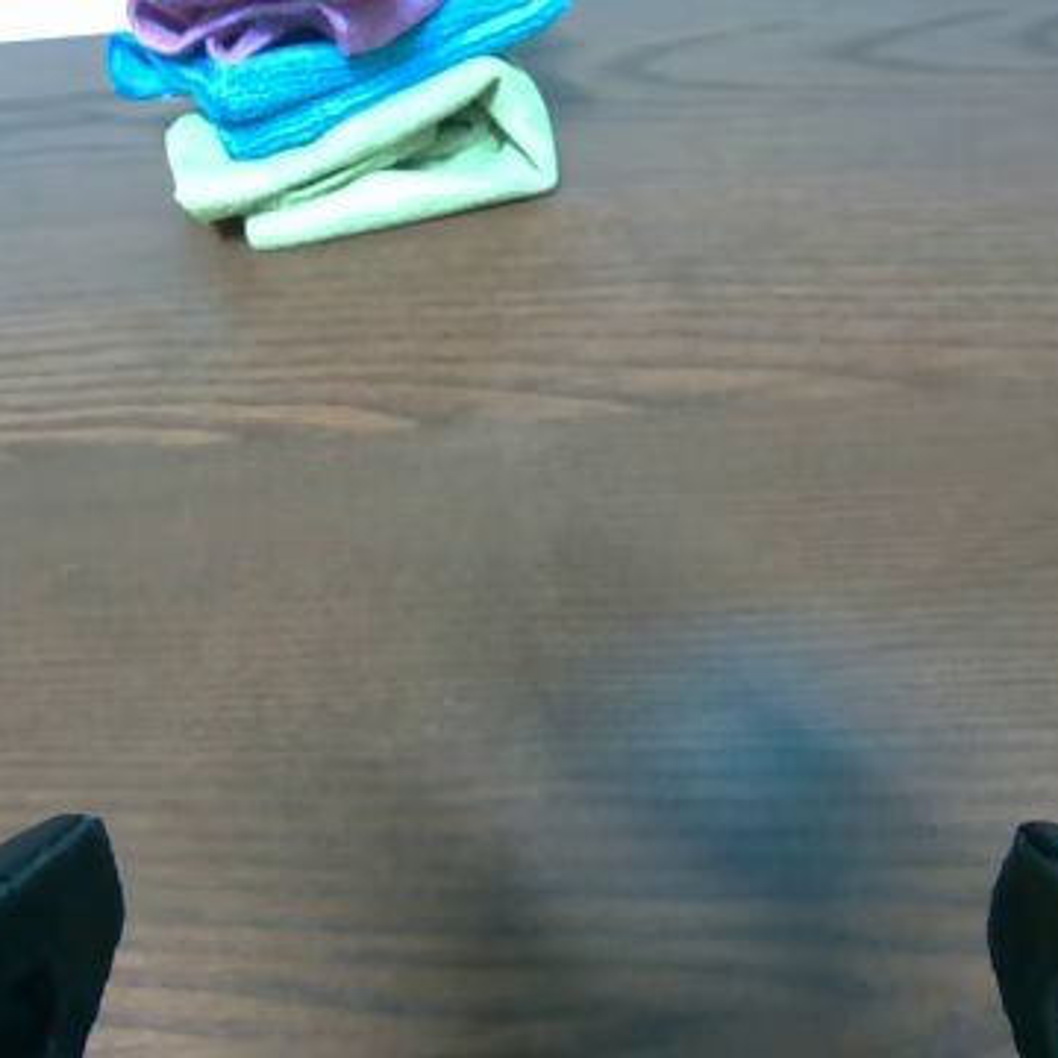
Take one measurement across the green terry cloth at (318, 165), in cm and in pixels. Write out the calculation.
Actual size ≈ 15.0 cm
Endpoints: (174, 193), (546, 121)
Size in pixels = √((546 - 174)² + (193 - 121)²) = 379 px
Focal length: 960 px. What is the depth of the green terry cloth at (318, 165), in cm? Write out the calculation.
Depth = focal length · actual size / size in pixels = 960 · 15.0 / 379 = 38.0 cm
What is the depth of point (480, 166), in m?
0.391
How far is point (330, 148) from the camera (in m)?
0.369
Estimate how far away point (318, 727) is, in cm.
24.6
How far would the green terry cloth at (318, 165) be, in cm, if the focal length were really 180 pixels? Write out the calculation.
Depth = focal length · actual size / size in pixels = 180 · 15.0 / 379 = 7.1 cm
